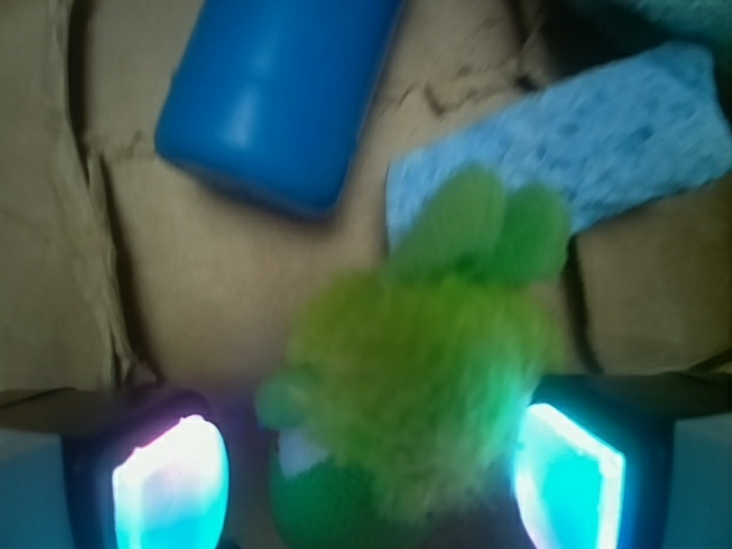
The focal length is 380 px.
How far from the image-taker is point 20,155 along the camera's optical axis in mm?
83

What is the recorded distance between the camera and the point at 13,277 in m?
0.082

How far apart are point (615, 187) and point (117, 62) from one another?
0.114 meters

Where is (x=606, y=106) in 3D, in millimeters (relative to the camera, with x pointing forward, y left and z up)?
(70, -45, 31)

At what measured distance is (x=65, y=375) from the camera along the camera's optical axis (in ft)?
0.267

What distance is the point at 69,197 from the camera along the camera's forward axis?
84 mm

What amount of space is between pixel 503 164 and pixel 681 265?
0.062 metres

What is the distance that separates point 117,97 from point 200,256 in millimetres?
44

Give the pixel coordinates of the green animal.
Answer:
[427,368]

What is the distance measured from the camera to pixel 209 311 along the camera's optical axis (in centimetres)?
8.5

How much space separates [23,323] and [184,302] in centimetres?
4.0

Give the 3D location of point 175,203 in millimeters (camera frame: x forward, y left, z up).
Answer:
(85, 44, 16)

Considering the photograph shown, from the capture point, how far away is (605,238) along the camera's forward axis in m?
0.093

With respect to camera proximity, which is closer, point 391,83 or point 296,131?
point 296,131

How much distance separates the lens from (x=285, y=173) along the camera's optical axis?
2.59 inches

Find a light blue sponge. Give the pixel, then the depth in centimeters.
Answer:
(575, 138), 7.1 centimeters

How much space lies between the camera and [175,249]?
0.278ft

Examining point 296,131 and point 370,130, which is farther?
point 370,130
